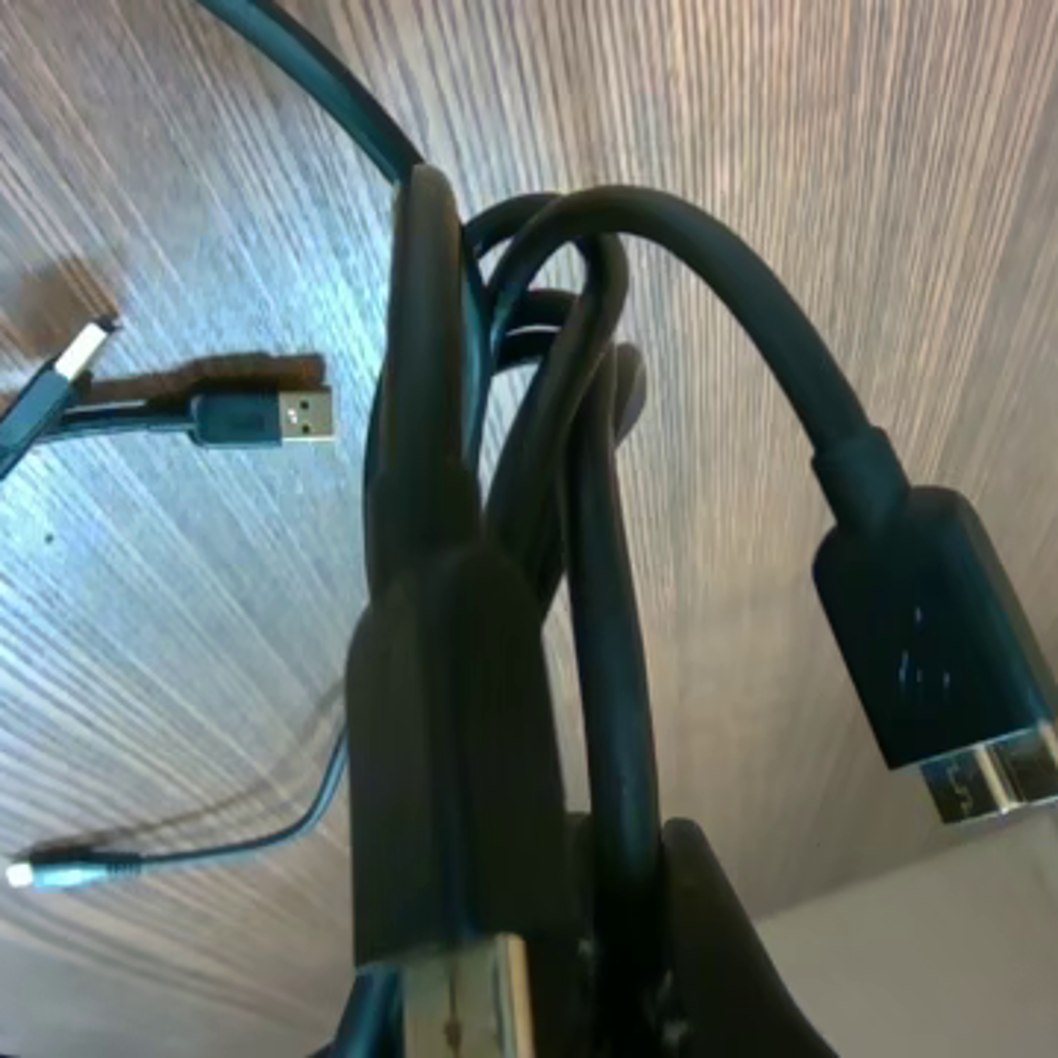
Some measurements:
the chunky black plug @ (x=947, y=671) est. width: 1.6 cm
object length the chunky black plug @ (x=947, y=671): 2.7 cm
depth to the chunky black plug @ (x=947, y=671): 8.1 cm
